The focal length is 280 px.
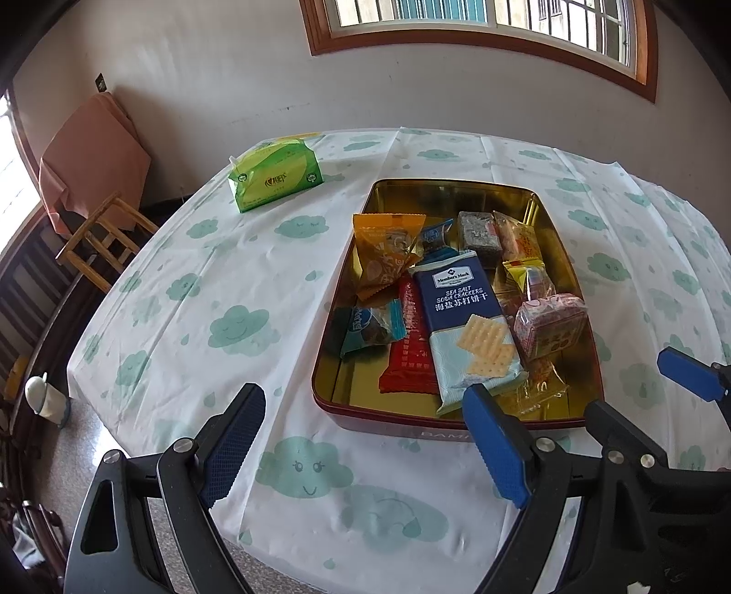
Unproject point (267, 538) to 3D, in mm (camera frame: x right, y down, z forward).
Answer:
(-65, 154, 136)

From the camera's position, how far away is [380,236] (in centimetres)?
22.1

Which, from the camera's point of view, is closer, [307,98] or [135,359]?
[135,359]

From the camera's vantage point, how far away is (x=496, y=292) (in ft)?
0.672

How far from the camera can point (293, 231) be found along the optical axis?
12.78 inches

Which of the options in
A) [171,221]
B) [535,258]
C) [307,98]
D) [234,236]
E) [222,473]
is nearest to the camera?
[222,473]

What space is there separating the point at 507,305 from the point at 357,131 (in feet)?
1.763

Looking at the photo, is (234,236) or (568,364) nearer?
(568,364)

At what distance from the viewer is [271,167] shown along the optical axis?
353 mm

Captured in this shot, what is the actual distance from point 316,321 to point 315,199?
0.203m

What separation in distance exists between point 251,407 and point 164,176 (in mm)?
2365

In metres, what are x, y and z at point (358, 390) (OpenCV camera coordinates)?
(-0.003, 0.057, 0.196)

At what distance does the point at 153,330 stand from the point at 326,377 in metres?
0.244

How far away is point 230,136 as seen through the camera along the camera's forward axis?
4.133 feet

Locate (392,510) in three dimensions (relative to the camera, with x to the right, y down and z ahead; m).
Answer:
(0.018, 0.125, 0.144)

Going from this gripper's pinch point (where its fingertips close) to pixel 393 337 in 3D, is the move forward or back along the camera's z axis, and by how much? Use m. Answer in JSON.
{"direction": "forward", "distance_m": 0.058}

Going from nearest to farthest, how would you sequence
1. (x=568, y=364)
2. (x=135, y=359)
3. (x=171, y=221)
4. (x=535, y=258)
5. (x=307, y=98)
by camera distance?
(x=568, y=364) < (x=535, y=258) < (x=135, y=359) < (x=171, y=221) < (x=307, y=98)

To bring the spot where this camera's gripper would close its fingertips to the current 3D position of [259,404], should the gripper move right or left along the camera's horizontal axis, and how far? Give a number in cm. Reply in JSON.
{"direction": "left", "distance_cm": 4.1}

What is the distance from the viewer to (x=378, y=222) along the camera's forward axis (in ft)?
0.719

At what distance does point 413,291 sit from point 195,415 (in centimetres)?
21.1

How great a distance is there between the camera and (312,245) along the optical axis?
0.302m

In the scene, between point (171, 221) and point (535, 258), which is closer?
point (535, 258)

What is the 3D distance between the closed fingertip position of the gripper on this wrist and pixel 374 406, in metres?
0.066

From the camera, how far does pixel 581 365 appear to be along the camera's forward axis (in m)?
0.146

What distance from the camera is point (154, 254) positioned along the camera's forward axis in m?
0.368

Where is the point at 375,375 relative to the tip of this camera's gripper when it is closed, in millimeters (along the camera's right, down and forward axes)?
(9, 13, 72)

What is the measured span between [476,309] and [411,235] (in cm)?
8.9
